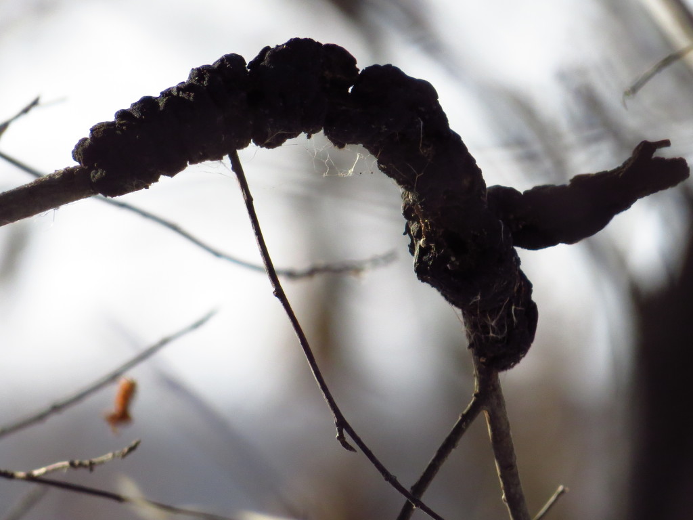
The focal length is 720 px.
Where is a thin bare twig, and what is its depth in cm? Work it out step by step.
Location: (78, 463)
Edges: (15, 477), (137, 448)
Span in pixels = sqrt((137 - 15)^2 + (477 - 448)^2) = 125 px
Real span ≈ 3.5 cm
Depth = focal length * real span / span in pixels = 720 * 3.5 / 125 = 20.2 cm
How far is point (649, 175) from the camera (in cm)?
17.0
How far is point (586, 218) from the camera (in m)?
0.175
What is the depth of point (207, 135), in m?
0.159
